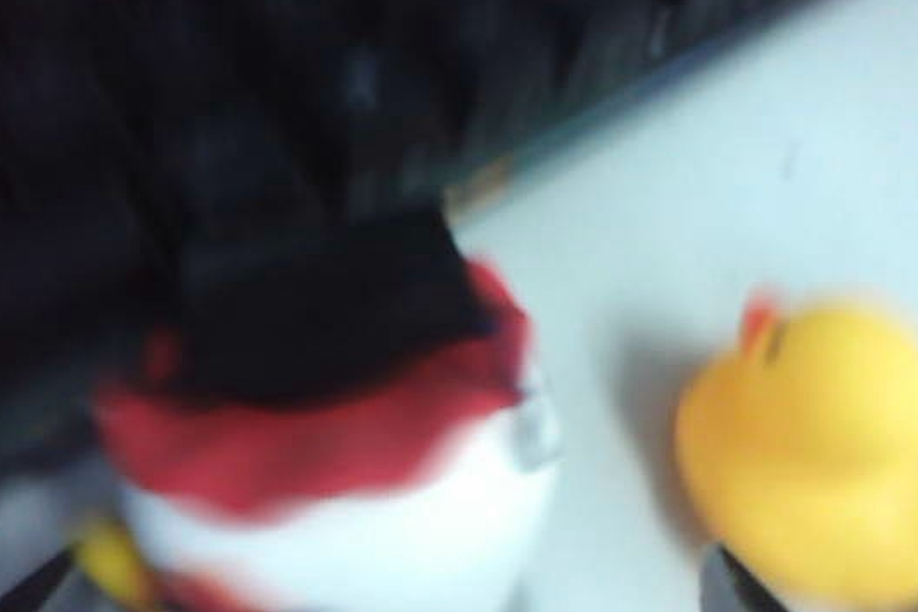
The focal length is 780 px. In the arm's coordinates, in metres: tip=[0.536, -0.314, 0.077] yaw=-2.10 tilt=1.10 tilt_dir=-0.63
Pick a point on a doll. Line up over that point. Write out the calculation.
Doll: pixel (339, 519)
Spot straight below the gripper: (396, 556)
Offset right in the image ≈ -0.008 m
Offset up in the image ≈ 0.001 m
Image right, in the arm's axes = (cos(yaw), sin(yaw)) = (cos(-2.10), sin(-2.10)) = (-0.505, -0.863)
Image up, in the arm's axes = (-sin(yaw), cos(yaw)) = (0.863, -0.505)
Move = offset right × image right + offset up × image up = -0.008 × (-0.505, -0.863) + 0.001 × (0.863, -0.505) = (0.005, 0.006) m
New position = tip + move = (0.536, -0.314) + (0.005, 0.006) = (0.541, -0.308) m
Length of the move = √(0.005² + 0.006²) = 0.008 m
Lined up already (within 0.02 m)? 0.008 < 0.02, so yes
